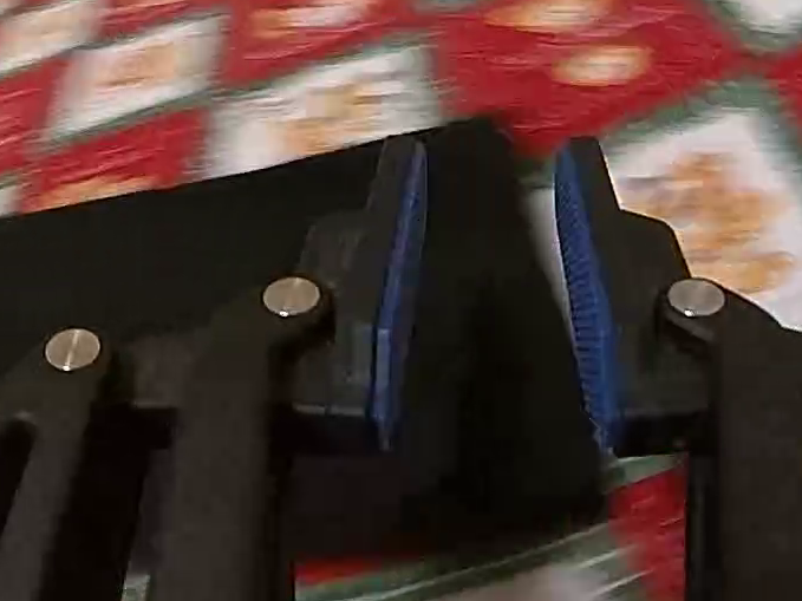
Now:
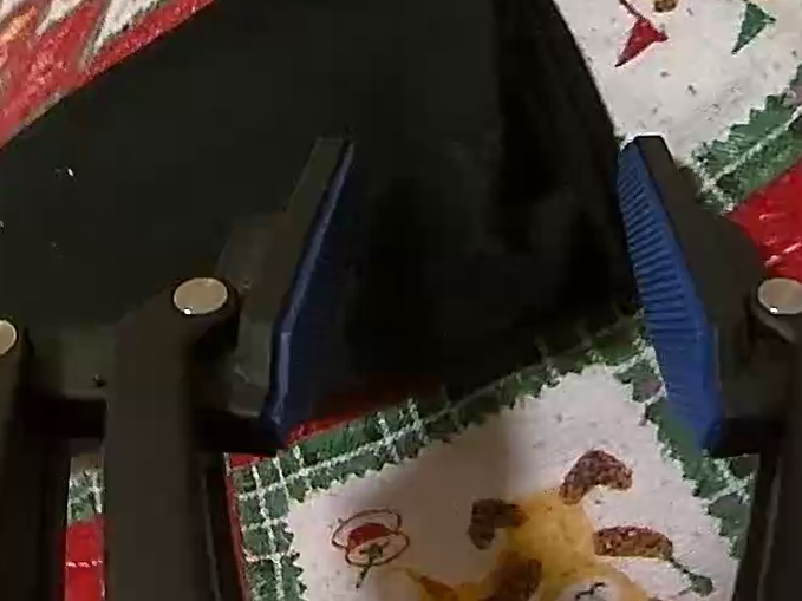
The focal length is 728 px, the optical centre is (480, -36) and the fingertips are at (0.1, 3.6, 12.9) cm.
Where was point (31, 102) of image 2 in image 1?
out of view
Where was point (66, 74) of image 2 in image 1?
[29, 153]
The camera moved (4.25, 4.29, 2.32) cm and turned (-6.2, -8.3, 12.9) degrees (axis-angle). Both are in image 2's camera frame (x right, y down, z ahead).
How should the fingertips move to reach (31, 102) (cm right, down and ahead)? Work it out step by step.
In image 1: out of view, so can't triangulate
Estimated depth ~ 28.3 cm
Right of the camera ~ -20.6 cm
Down from the camera ~ 6.3 cm
Offset = (right, down, depth) - fingertips = (-20.6, 6.3, 28.3) - (0.1, 3.6, 12.9) = (-20.7, 2.7, 15.4) cm
Between the fingers? no
